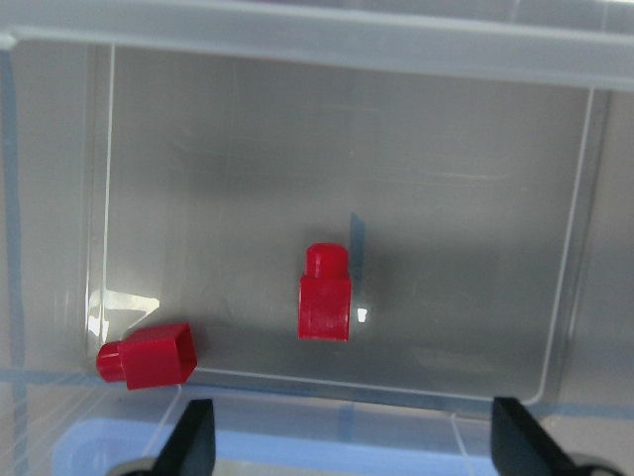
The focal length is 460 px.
Operator: Compute the norm of the vector from pixel (279, 173) to pixel (453, 263). Give it in millimetres. A rough figure will do.
Robot: ~129 millimeters
Operator: How far away does pixel (7, 210) sit from the point where this was shot (millimetres)? A rough figure will do.
Robot: ~308 millimeters
Operator: How distant is pixel (7, 210) from pixel (603, 178) (millimetres)? A rough figure will do.
Robot: ~394 millimeters
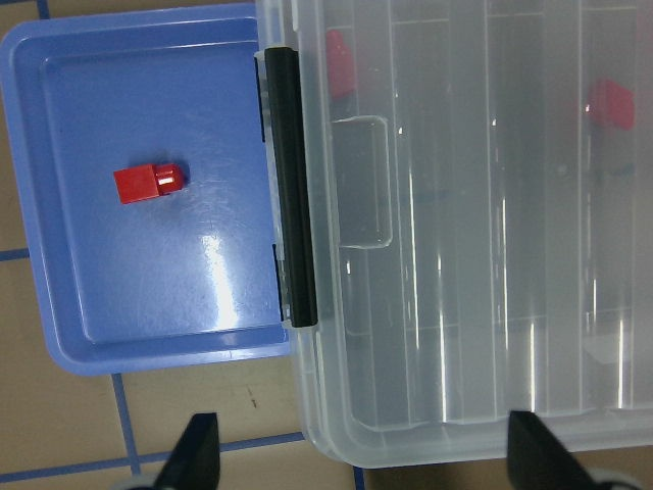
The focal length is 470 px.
Operator: Compute the norm of the vector from pixel (146, 456) to pixel (245, 352). Give it in millimetres. A rough figure will do.
Robot: ~170 millimeters
Operator: How far away does pixel (245, 352) sit from the point where this was shot (millimetres)? A rough figure will do.
Robot: ~470 millimeters
Operator: How distant is pixel (71, 121) from pixel (201, 409) (millimetres)? A rough figure will do.
Robot: ~319 millimeters
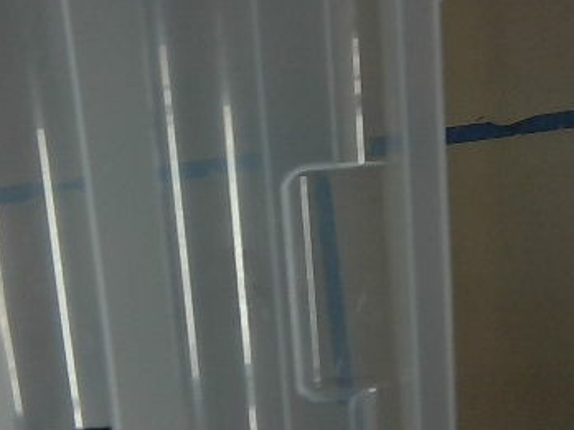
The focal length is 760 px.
Operator: Compute the norm of the vector from pixel (555, 322) to pixel (238, 274). Give it in millimetres. A rough figure will do.
Robot: ~197 millimeters
Operator: How far away does pixel (296, 66) sit from the point where this was shot (millimetres)? A rough figure will do.
Robot: ~432 millimeters
Operator: How distant is pixel (17, 150) from pixel (442, 145) (millimetres)? A rough figure will do.
Robot: ~247 millimeters
